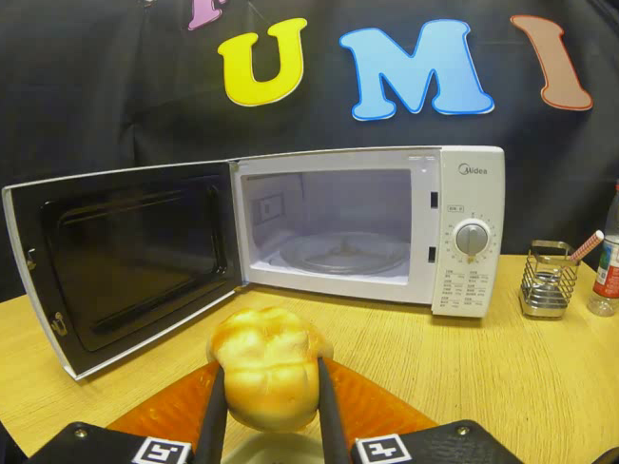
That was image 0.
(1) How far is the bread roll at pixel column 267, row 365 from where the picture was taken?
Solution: 12.3cm
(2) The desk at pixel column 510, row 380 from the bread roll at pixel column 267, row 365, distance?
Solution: 29.0cm
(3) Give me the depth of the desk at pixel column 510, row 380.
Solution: 24.4cm
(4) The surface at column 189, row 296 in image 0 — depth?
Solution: 39.3cm
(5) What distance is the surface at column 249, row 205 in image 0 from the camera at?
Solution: 50.2cm
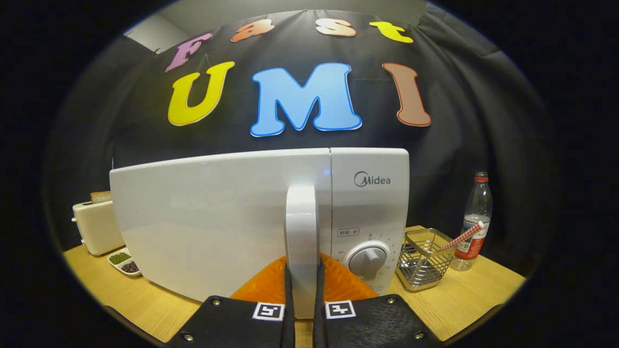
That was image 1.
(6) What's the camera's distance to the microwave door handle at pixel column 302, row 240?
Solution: 10.4cm
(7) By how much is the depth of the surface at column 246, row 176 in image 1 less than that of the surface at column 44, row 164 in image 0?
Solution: 55.4cm
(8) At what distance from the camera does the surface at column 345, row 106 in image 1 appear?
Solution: 46.8cm
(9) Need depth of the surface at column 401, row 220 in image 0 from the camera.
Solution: 62.7cm
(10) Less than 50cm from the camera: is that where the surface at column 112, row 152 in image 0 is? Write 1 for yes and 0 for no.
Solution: 0
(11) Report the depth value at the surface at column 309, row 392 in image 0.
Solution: 11.4cm
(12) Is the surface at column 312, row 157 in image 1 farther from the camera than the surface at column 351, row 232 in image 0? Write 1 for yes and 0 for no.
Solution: 0
